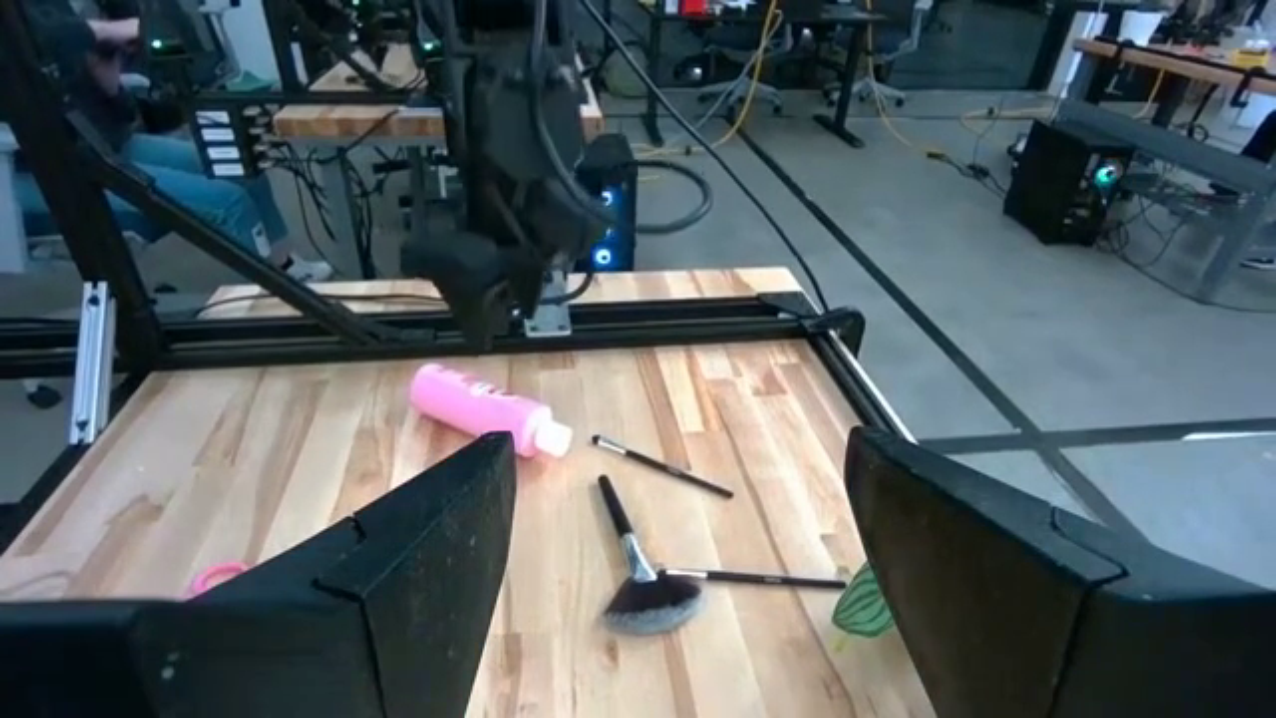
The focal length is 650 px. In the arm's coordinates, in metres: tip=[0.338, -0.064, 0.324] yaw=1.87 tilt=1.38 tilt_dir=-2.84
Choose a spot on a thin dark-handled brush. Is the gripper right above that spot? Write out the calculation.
Thin dark-handled brush: pixel (658, 601)
Where the gripper would land: below the image
Offset right in the image ≈ 0.007 m
Offset up in the image ≈ 0.216 m
Image right, in the arm's axes = (cos(yaw), sin(yaw)) = (cos(1.87), sin(1.87)) = (-0.295, 0.956)
Image up, in the arm's axes = (-sin(yaw), cos(yaw)) = (-0.956, -0.295)
Move = offset right · image right + offset up · image up = 0.007 · (-0.295, 0.956) + 0.216 · (-0.956, -0.295) = (-0.209, -0.057) m
Target = tip + move = (0.338, -0.064) + (-0.209, -0.057) = (0.129, -0.121) m
Length of the move = √((-0.209)² + (-0.057)²) = 0.217 m
Lined up (within 0.02 m)? 0.217 ≥ 0.02, so no
